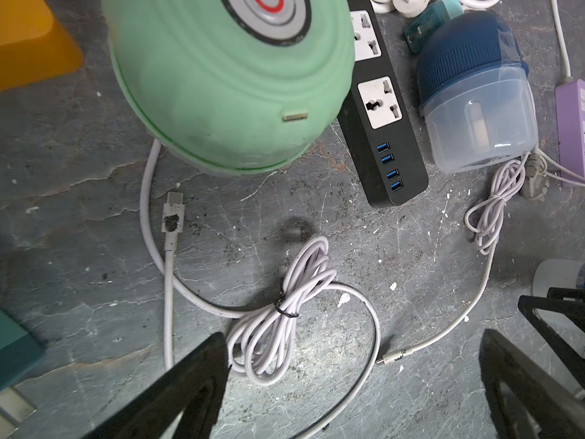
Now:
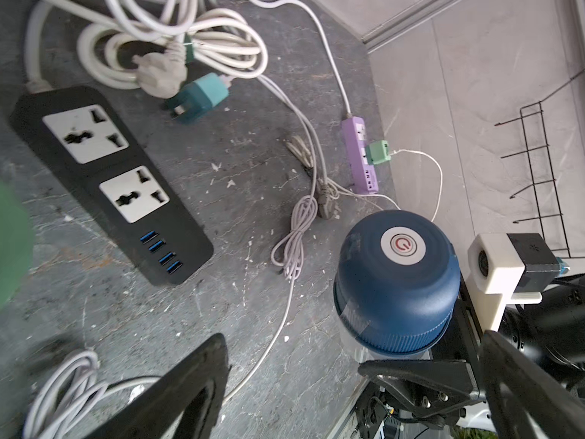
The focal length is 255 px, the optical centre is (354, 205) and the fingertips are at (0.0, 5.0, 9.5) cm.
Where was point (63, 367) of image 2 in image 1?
[312, 242]
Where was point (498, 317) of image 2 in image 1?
out of view
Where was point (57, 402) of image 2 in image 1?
[304, 271]
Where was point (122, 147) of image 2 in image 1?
[376, 55]
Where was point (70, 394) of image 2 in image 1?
[312, 269]
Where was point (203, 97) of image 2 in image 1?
[444, 13]
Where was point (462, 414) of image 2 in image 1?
out of view
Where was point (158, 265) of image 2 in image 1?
[385, 178]
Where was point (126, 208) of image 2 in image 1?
[371, 113]
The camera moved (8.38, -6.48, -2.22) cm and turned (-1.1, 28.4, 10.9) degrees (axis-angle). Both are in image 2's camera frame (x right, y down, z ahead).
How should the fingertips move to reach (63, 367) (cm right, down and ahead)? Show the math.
In image 1: (312, 242)
Lens distortion: small
Corrected for the turn = (312, 242) rotated by (1.1, -28.4, -10.9) degrees = (168, 268)
Disparity in x = 168 - 63 = 105 px
Pixels from centre = 168 - 354 = -186 px
Depth = (focal length * move right - pixels from centre * move ahead) / disparity = (255 * 8.38 - (-186) * (-2.22)) / 105 = (2136.9 - 412.92) / 105 = 1723.98 / 105 = 16.4 cm
Right of the camera: about -18.7 cm
Down from the camera: about 9.8 cm
From the fingertips = (right, down, depth) - fingertips = (-18.7, 9.8, 16.4) - (0.0, 5.0, 9.5) = (-18.7, 4.8, 6.9) cm
Between the fingers? no
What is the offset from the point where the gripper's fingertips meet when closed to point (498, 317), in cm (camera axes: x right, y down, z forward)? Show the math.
In image 1: out of view, so can't triangulate
Estimated depth: about 18.6 cm
Right of the camera: about 10.5 cm
Down from the camera: about 7.7 cm
From the fingertips = (right, down, depth) - fingertips = (10.5, 7.7, 18.6) - (0.0, 5.0, 9.5) = (10.5, 2.7, 9.1) cm
Between the fingers? no
